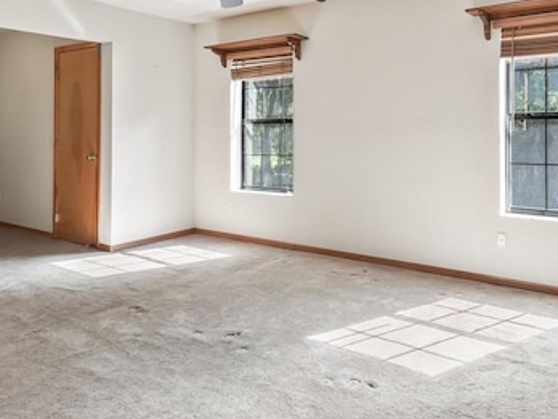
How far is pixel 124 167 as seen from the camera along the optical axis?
6120mm

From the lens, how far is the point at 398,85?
4.76 meters

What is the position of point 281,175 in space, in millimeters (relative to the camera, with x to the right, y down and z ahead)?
(46, -383, 6070)

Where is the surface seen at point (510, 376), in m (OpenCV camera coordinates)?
(1.18, 0.84, 2.77)

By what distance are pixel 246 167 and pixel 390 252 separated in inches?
86.4

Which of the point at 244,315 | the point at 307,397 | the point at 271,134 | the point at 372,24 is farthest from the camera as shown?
the point at 271,134

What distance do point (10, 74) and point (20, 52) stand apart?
14.7 inches

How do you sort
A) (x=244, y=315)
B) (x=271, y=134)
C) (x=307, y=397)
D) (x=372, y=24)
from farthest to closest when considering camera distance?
(x=271, y=134) > (x=372, y=24) > (x=244, y=315) > (x=307, y=397)

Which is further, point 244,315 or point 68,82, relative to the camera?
point 68,82

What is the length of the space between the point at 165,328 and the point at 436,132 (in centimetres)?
260

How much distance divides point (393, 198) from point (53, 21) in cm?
360

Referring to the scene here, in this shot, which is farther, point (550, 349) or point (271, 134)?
point (271, 134)

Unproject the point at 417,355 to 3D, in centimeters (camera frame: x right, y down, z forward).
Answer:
(78, 80, 309)

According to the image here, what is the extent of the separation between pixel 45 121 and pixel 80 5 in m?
2.00

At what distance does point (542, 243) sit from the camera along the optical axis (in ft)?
13.1

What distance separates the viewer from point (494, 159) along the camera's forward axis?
4.20 meters

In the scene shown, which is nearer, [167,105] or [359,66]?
[359,66]

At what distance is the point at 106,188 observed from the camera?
6.11 m

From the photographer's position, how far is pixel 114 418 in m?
2.64

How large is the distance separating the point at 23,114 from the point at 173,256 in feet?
10.6

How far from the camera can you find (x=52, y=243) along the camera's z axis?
6.71 m

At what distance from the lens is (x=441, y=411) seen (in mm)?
2482

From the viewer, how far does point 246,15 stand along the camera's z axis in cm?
608
